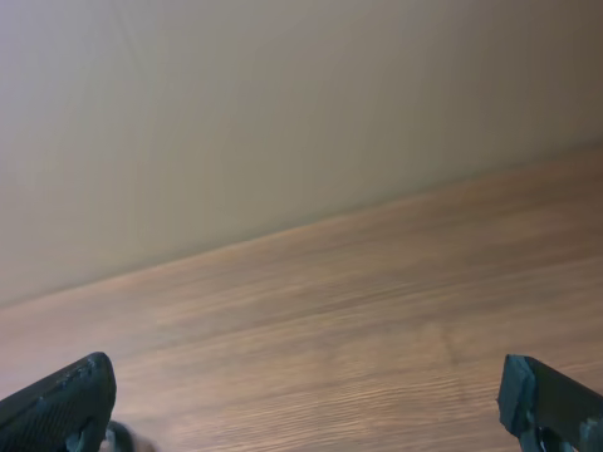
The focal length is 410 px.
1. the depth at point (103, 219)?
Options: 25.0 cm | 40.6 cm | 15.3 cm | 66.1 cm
66.1 cm
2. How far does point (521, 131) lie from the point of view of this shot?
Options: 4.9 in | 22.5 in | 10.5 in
22.5 in
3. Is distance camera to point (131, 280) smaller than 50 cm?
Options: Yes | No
No
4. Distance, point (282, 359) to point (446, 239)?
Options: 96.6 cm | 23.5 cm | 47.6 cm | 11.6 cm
23.5 cm
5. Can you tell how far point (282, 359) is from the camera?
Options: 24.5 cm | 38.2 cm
38.2 cm
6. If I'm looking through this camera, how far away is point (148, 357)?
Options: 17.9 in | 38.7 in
17.9 in
